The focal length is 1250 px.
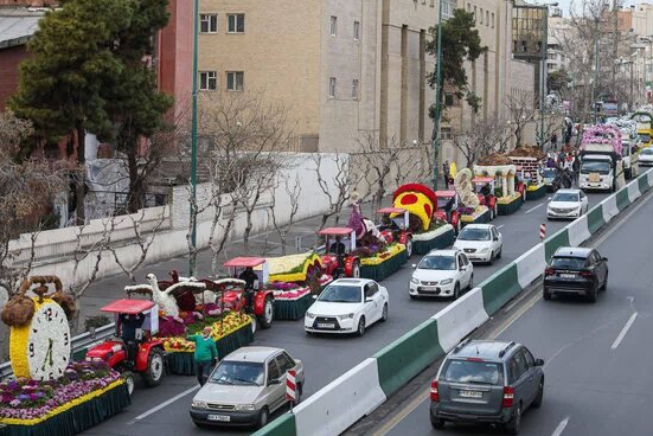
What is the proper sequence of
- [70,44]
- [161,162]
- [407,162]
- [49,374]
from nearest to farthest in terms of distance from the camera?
[49,374], [70,44], [161,162], [407,162]

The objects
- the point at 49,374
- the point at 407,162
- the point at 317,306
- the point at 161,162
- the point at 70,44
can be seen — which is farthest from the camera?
the point at 407,162

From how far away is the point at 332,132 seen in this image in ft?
223

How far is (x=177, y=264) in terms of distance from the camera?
1795 inches

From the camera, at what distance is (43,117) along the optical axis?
40.7m

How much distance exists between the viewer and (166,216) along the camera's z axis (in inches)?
1871

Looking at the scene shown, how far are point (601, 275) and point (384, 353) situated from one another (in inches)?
578

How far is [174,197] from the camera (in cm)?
4793

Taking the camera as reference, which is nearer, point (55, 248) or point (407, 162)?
point (55, 248)

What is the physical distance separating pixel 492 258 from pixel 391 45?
34180 millimetres

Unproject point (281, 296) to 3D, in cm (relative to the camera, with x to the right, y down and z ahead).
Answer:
(-131, 229, 3629)

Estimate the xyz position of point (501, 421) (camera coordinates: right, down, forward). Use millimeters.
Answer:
(3203, 3712, 22769)

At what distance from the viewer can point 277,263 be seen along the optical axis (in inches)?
1498

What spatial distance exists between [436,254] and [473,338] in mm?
7285

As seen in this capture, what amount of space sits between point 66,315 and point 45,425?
152 inches

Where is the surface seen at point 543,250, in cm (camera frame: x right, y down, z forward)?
(775, 117, 4463)

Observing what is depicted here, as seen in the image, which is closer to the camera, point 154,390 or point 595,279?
point 154,390

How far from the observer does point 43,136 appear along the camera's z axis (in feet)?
136

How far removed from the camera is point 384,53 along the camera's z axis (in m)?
77.9

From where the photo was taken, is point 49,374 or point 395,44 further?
point 395,44

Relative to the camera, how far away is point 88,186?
4796 centimetres

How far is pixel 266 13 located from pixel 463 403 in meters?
46.7

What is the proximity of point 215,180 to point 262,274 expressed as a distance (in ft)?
31.7
